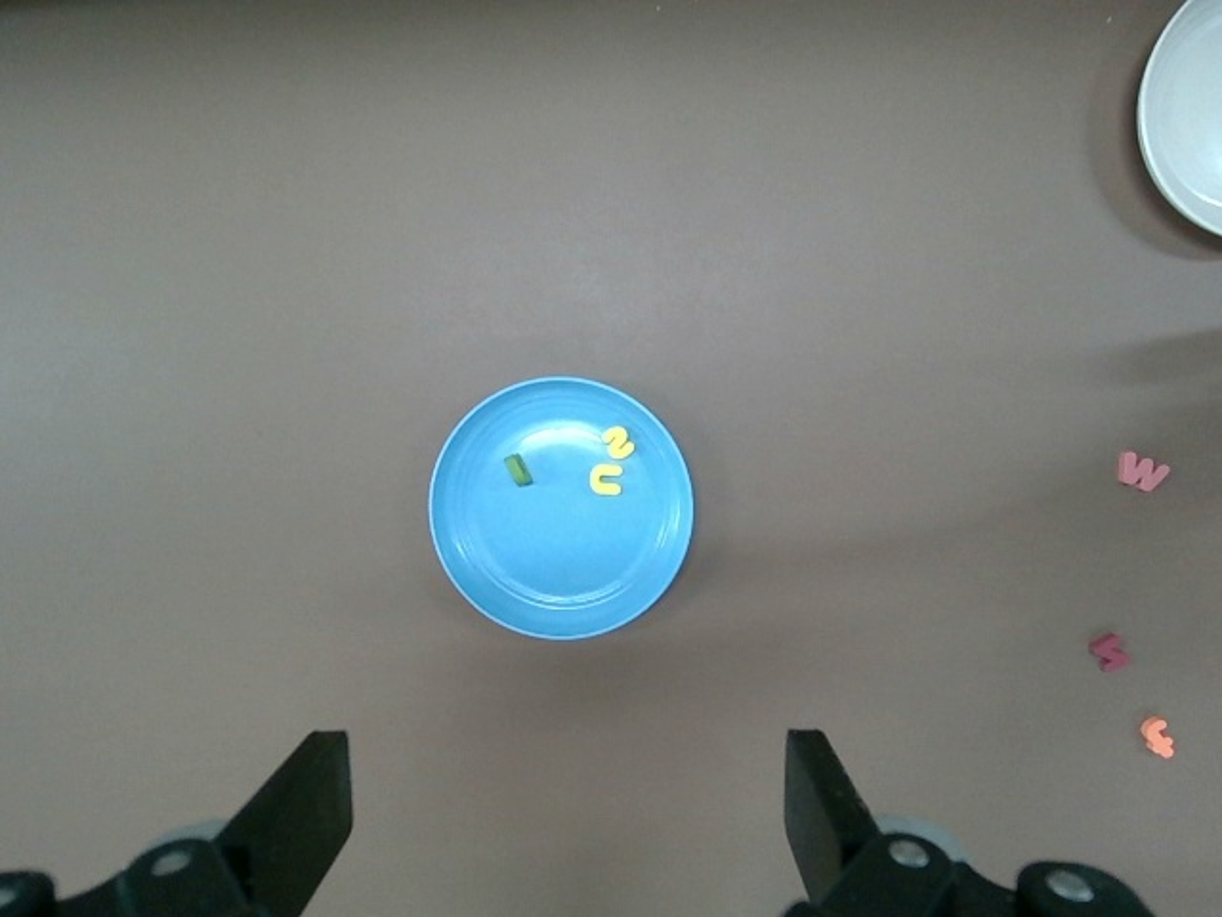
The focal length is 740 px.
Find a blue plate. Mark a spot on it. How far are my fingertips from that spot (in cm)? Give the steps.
Where the fingertips would meet: at (570, 746), depth ~ 16.4 cm
Blue plate: at (478, 554), depth ~ 56.5 cm
Forward = object depth - fingertip depth = 56.5 - 16.4 = 40.1 cm
Right of the fingertips ~ -9.5 cm
Down from the fingertips ~ 0.5 cm
Distance = sqrt(forward**2 + right**2 + down**2) = sqrt(40.1**2 + (-9.5)**2 + 0.5**2) = 41.2 cm
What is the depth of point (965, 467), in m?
0.565
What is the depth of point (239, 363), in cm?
57.1
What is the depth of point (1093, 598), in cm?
57.1
